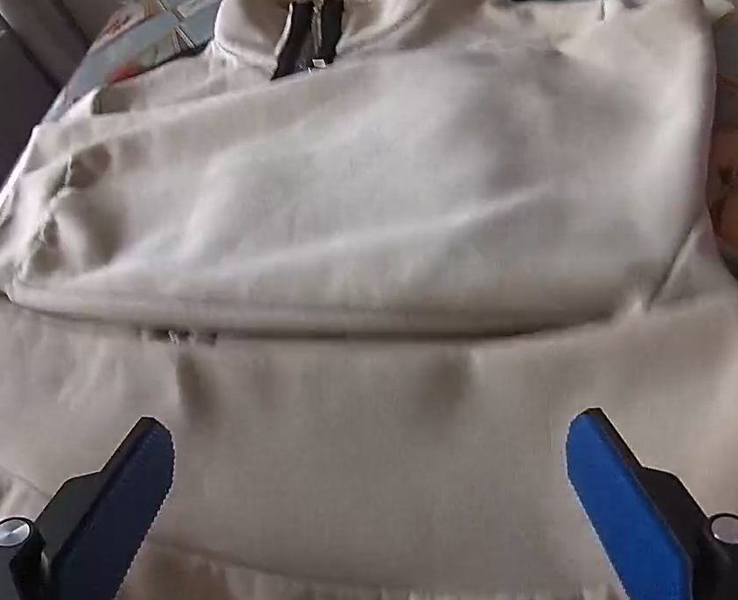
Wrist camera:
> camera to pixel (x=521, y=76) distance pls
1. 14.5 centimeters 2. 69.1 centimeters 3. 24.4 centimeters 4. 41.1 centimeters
3.
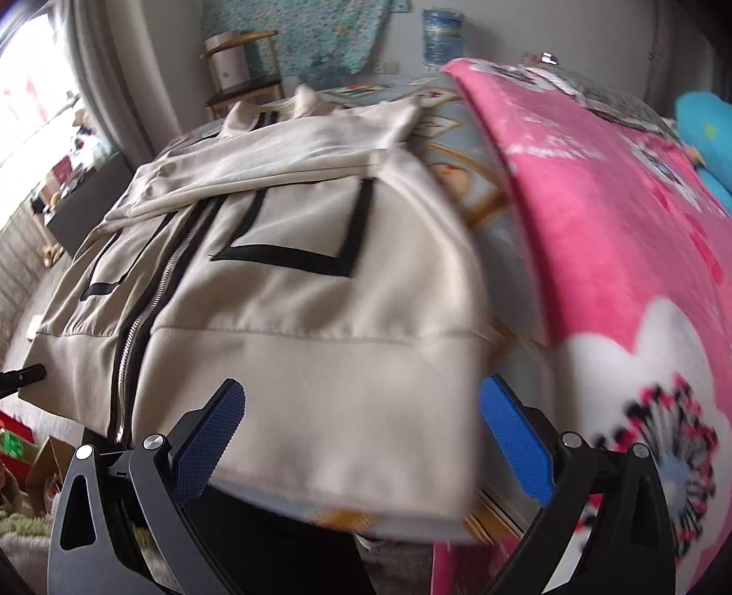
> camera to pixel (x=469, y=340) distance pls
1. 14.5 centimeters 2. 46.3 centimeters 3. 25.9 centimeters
1.
